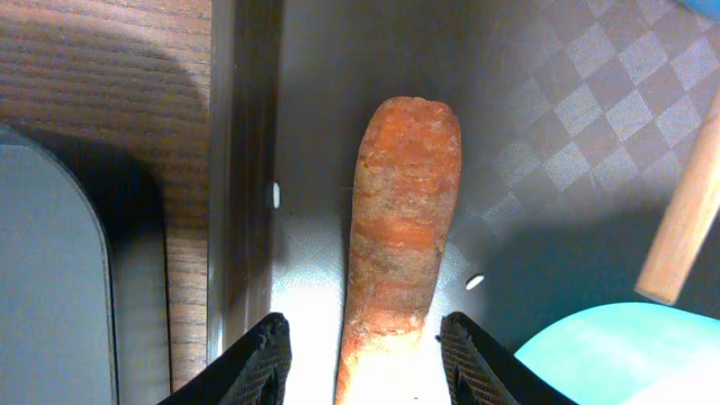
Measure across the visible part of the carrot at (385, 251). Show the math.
Actual span ≈ 2.4 cm
Edges: (349, 248), (440, 257)
Span in the image = √((440 − 349)² + (257 − 248)²) = 91 px
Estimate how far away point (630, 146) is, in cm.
11.7
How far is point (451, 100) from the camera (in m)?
0.11
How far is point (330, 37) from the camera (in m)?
0.10
